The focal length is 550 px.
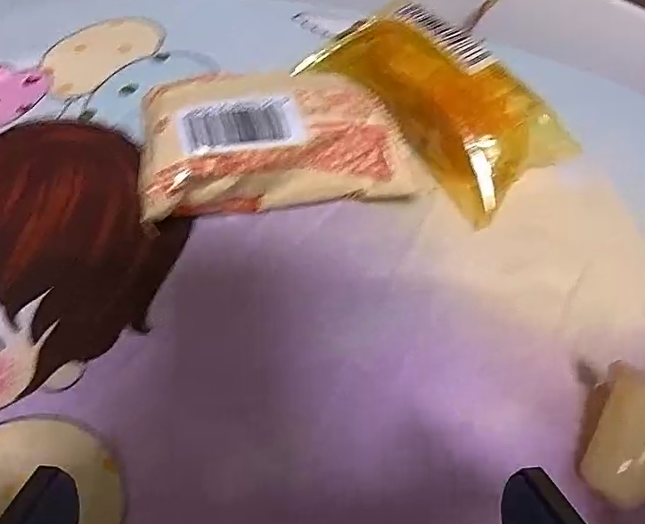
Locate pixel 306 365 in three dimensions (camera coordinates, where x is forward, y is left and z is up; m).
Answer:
(0.169, 0.005, -0.032)

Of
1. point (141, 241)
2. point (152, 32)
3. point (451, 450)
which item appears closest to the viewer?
point (451, 450)

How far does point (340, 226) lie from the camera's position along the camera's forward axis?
201mm

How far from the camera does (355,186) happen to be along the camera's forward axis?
19.4 centimetres

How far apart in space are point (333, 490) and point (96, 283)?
10.2cm

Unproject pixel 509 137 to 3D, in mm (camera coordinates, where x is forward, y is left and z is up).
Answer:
(203, -73, 50)

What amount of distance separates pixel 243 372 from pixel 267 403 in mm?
12

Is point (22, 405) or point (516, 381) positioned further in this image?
point (516, 381)

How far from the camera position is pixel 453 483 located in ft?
0.504

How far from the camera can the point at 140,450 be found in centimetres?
14.5

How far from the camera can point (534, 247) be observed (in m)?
0.211

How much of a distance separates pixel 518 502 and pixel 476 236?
4.89 inches

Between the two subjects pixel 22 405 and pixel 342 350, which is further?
pixel 342 350

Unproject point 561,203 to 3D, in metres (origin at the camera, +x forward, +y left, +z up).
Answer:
(0.228, -0.107, 0.028)

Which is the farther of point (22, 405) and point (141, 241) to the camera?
point (141, 241)

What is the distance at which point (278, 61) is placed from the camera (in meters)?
0.250

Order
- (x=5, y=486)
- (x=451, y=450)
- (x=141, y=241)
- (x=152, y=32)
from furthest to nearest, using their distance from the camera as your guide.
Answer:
(x=152, y=32) → (x=141, y=241) → (x=451, y=450) → (x=5, y=486)

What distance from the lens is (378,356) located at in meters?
0.174

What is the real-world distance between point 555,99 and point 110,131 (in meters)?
0.228

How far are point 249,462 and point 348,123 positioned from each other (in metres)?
0.115

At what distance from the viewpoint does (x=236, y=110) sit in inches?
6.88

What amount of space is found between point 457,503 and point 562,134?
0.159m

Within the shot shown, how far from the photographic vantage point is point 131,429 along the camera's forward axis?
0.485 feet
